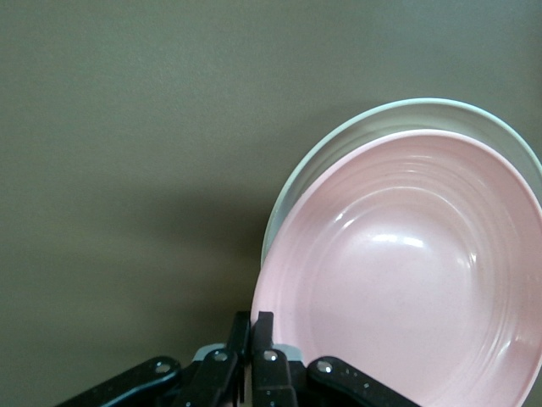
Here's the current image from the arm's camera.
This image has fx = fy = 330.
In camera coordinates, the point at [264, 141] has a depth of 20.6 cm.
The point at [195, 316] is more remote from the camera than the point at [271, 376] by 11.8 cm.
From the point at [183, 181] to the pink plate at [406, 271] it is 14.2 cm.
Between the point at [23, 252] and the point at [489, 56], the distance is 32.1 cm.
